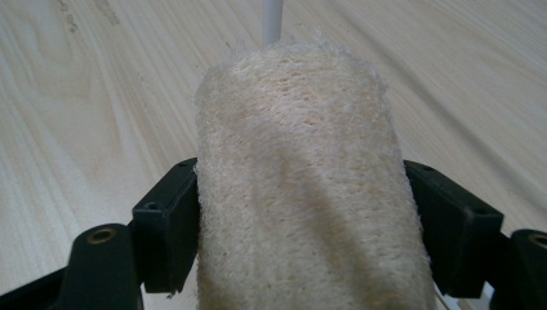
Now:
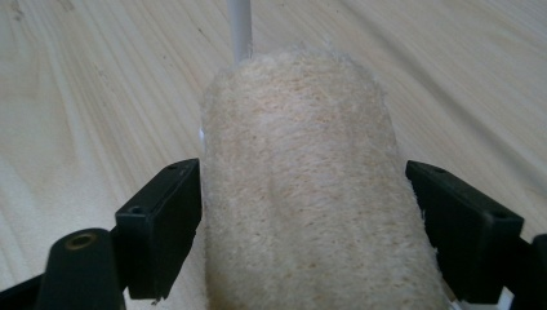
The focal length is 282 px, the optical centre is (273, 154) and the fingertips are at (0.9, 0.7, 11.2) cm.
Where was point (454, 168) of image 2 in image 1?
[446, 170]
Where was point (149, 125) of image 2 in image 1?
[183, 124]
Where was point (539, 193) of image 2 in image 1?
[521, 195]
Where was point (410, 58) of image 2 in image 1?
[411, 74]
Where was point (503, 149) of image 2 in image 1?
[490, 156]
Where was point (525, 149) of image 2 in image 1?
[510, 156]
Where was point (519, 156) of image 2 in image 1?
[504, 163]
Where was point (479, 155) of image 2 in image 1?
[469, 160]
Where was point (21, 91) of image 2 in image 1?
[75, 91]
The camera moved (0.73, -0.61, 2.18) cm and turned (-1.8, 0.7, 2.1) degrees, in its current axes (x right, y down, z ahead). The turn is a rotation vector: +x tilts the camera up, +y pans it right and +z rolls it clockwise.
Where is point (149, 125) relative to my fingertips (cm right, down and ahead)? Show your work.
In image 1: (183, 124)
Lens distortion: small
With the camera's turn undone = (183, 124) rotated by (1.8, -0.7, -2.1) degrees = (178, 118)
Parallax in x = 178 - 149 = 29 px
Pixels from centre = 178 - 273 = -95 px
Depth = (focal length * move right - pixels from centre * move ahead) / parallax = (282 * 0.73 - (-95) * 2.18) / 29 = (205.86 - (-207.1)) / 29 = 412.96 / 29 = 14.2 cm
Right of the camera = (x - centre x) * depth / focal length = (149 - 273) * 14.2 / 282 = -6.2 cm
Down from the camera = (y - centre y) * depth / focal length = (125 - 154) * 14.2 / 282 = -1.5 cm
Offset = (right, down, depth) - fingertips = (-6.2, -1.5, 14.2) - (0.9, 0.7, 11.2) = (-7.1, -2.2, 3.0) cm
Is that point where the fingertips would close? no
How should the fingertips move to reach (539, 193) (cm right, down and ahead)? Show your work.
In image 1: (521, 195)
Lens distortion: small
With the camera's turn undone = (521, 195) rotated by (1.8, -0.7, -2.1) degrees = (515, 177)
Parallax in x = 515 - 539 = -24 px
Pixels from centre = 515 - 273 = 242 px
Depth = (focal length * move right - pixels from centre * move ahead) / parallax = (282 * 0.73 - 242 * 2.18) / (-24) = (205.86 - 527.56) / (-24) = -321.7 / (-24) = 13.4 cm
Right of the camera ~ 12.8 cm
Down from the camera ~ 1.8 cm
Offset = (right, down, depth) - fingertips = (12.8, 1.8, 13.4) - (0.9, 0.7, 11.2) = (11.9, 1.1, 2.2) cm
Is that point where the fingertips would close? no
